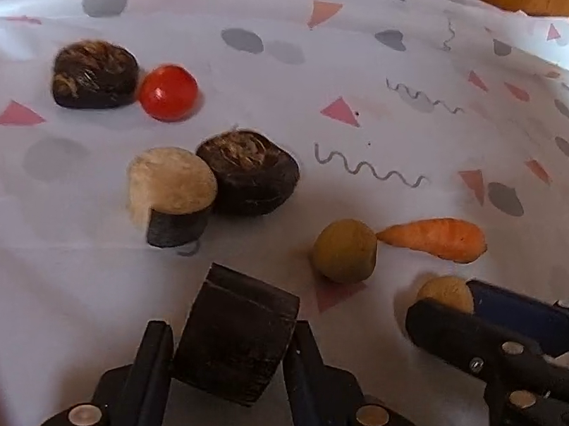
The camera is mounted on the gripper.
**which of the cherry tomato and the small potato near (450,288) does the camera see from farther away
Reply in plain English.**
Out of the cherry tomato and the small potato near (450,288), the one further from the camera is the cherry tomato.

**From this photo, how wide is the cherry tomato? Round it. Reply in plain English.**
The real width of the cherry tomato is roughly 3 cm.

